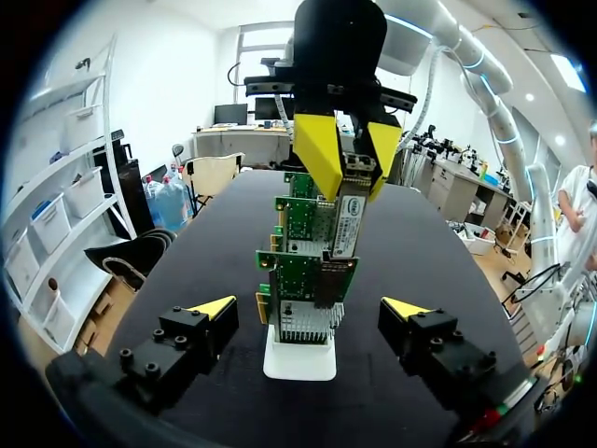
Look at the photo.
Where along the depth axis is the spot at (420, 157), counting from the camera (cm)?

204.3 cm.

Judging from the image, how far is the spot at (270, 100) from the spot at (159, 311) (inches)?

114.4 in.

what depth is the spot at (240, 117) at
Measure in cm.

259.0 cm.

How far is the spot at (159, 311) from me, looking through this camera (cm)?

20.0 cm.

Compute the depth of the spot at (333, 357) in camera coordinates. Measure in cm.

18.8 cm.

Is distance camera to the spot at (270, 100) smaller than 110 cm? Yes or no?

No.

